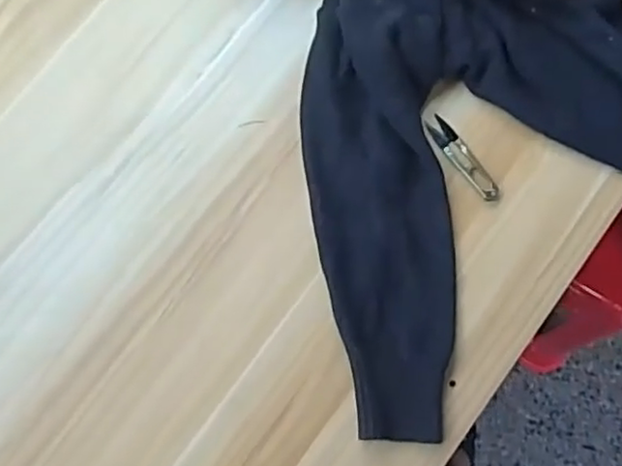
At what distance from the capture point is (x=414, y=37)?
614 millimetres

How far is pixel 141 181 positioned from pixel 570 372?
0.985m

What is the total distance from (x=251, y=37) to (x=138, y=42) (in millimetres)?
118

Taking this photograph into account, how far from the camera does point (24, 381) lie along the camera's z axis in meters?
0.626

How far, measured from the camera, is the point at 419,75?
2.034ft

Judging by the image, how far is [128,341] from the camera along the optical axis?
631 millimetres

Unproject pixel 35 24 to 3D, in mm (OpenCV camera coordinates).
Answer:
(-284, -215, 695)

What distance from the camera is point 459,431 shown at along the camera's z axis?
0.597m

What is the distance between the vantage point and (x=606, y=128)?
2.047 feet

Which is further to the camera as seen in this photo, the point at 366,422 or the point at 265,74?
the point at 265,74

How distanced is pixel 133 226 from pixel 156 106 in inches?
4.94

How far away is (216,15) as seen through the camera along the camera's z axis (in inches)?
27.14

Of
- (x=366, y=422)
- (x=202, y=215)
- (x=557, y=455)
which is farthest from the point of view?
(x=557, y=455)

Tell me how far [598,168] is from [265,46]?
1.164 ft

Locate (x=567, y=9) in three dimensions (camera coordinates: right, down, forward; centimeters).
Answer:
(24.9, -21.8, 62.6)

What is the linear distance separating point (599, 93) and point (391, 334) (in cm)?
30.8

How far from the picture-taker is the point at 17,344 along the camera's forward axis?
0.633 metres

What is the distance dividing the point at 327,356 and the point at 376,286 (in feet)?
0.260

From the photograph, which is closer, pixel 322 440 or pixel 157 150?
pixel 322 440

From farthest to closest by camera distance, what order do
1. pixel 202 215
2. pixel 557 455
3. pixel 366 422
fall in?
pixel 557 455, pixel 202 215, pixel 366 422

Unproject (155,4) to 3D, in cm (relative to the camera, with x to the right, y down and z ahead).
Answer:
(-16.3, -24.1, 70.1)

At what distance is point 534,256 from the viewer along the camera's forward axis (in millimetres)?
626

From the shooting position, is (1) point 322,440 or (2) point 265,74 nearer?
(1) point 322,440
